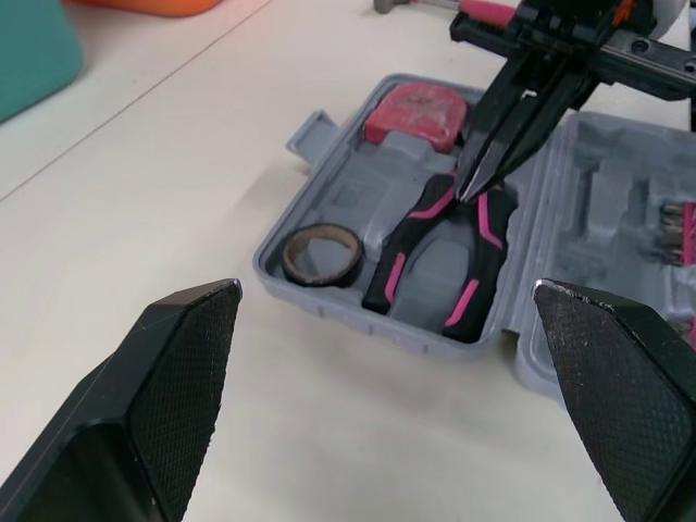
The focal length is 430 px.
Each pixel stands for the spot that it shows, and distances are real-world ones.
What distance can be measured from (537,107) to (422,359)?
0.400 ft

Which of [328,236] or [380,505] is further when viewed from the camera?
[328,236]

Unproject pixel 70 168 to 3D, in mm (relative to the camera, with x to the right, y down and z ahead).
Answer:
(-192, -63, 293)

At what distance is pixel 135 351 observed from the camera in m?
0.064

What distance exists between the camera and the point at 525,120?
183 mm

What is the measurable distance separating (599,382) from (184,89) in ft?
1.198

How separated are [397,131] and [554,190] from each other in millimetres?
102

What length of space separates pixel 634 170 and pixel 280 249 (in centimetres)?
21.9

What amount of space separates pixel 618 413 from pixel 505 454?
109 mm

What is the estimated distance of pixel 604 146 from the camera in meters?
0.269

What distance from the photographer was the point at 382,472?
16.4cm

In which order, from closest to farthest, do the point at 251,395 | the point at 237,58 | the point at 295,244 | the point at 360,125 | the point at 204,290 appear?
1. the point at 204,290
2. the point at 251,395
3. the point at 295,244
4. the point at 360,125
5. the point at 237,58

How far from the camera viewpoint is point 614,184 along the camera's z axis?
0.785 ft

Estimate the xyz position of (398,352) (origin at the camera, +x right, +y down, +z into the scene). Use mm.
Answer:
(23, 43, 193)

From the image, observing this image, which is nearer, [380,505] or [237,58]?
[380,505]

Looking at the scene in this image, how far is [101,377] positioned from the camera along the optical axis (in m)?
0.061

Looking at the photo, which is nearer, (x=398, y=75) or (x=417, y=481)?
(x=417, y=481)

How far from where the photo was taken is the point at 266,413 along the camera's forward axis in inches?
7.03

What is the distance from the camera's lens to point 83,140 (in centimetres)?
31.2

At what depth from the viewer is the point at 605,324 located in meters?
0.075

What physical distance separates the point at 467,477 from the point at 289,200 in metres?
0.174

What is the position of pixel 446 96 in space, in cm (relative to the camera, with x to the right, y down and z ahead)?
(6.8, -11.1, 29.1)

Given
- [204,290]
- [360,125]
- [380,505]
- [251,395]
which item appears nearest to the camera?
[204,290]
